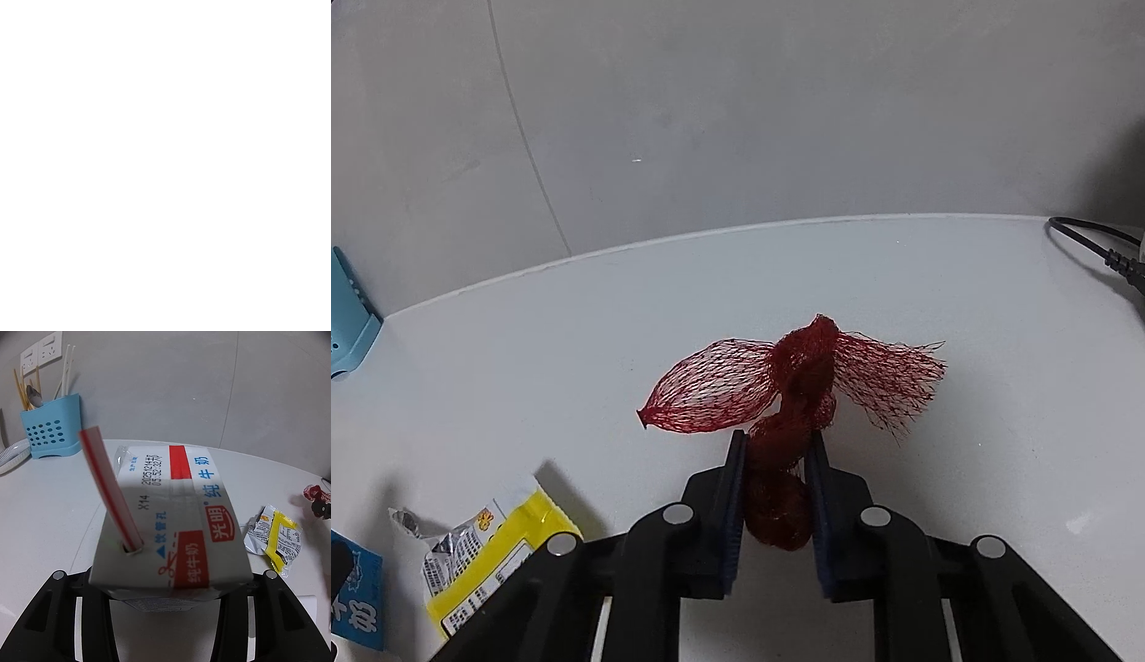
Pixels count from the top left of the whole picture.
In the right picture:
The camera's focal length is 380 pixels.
<question>For this image, determine the depth of the white tabletop at (525, 381). Reply in plain English.</question>
<answer>It's 20.6 centimetres away.</answer>
<question>Which is closer to where the photo was taken from, the surface at (831, 610) or the surface at (470, 317)? Reply in plain English.</question>
<answer>I'd say the surface at (831, 610).</answer>
<question>Which has the lower depth value, the surface at (834, 194) or the surface at (867, 604)? Reply in plain English.</question>
<answer>Closer: the surface at (867, 604)</answer>
<question>How far is the surface at (1030, 122) from where the picture was taken? Reply in plain English.</question>
<answer>It's 18.8 centimetres away.</answer>
